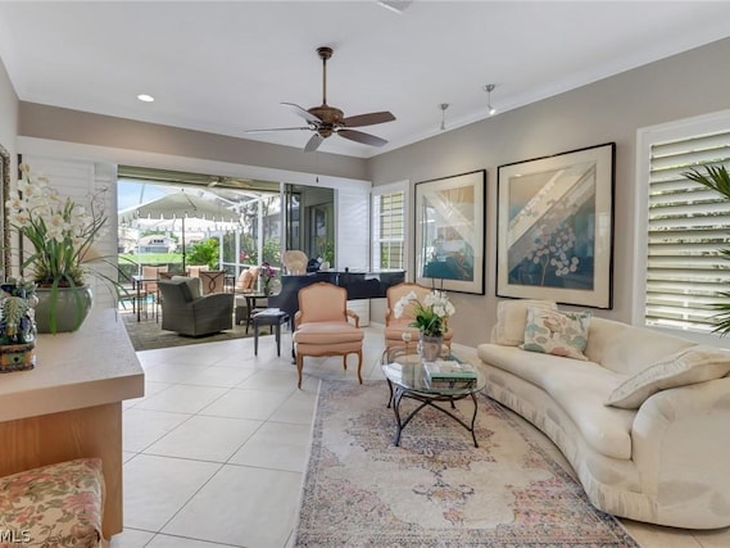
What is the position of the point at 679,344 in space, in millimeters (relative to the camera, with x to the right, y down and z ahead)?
(1992, 448, 2526)

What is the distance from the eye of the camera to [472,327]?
4.94 meters

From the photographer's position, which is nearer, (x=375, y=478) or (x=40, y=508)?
(x=40, y=508)

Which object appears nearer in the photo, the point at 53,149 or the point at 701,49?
the point at 701,49

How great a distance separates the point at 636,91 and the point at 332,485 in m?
3.94

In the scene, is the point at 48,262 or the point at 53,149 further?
the point at 53,149

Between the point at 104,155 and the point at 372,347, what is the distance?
13.2 feet

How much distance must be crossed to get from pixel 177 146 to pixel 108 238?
1435 millimetres

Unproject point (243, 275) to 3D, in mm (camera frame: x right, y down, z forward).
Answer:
(-2413, 24, 7517)

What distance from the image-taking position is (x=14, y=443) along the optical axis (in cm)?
136

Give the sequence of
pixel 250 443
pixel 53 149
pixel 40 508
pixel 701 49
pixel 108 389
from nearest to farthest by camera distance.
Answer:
pixel 40 508, pixel 108 389, pixel 250 443, pixel 701 49, pixel 53 149

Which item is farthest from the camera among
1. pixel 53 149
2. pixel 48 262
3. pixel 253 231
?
pixel 253 231

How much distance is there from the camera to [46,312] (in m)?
1.95

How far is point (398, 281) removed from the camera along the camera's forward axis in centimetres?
538

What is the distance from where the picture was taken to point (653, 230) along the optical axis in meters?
3.35

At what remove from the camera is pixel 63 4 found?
2569mm

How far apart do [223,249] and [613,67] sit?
885cm

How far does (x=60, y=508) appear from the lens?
1115mm

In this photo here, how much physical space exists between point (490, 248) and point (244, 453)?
3.52 metres

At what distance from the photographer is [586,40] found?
3152 millimetres

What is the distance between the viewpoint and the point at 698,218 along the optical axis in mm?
3096

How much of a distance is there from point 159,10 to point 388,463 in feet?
11.2

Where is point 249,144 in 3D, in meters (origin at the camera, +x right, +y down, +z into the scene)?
(-1.66, -1.86, 5.47)
